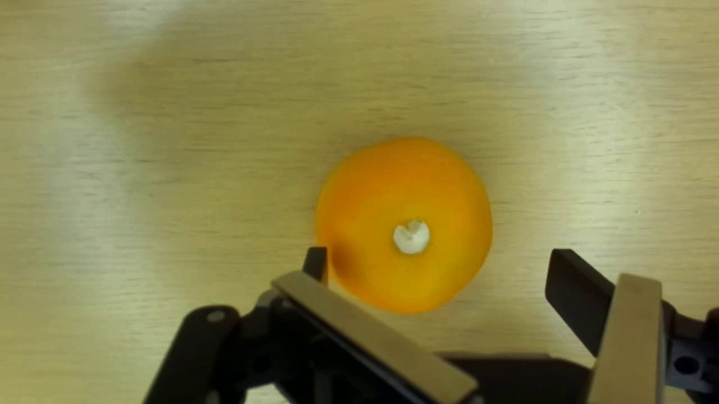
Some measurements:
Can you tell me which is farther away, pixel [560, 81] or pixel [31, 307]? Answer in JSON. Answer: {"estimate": "pixel [31, 307]"}
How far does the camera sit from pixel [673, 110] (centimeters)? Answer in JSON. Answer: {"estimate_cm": 19.9}
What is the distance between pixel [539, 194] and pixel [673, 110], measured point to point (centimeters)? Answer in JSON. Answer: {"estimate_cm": 7.3}
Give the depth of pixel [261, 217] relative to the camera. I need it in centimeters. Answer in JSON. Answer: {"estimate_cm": 22.3}
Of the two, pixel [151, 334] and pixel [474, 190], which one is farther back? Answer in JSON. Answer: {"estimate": "pixel [151, 334]"}
